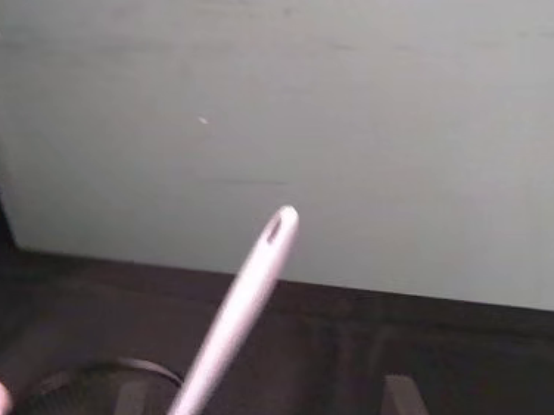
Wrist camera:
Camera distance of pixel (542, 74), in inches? approx. 25.6in
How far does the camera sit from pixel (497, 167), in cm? approx. 71.3cm
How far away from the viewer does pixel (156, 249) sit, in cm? approx. 92.7cm
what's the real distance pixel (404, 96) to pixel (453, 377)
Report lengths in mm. approx. 403mm
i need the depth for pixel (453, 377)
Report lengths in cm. approx. 38.2cm
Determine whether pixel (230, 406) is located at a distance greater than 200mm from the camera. yep
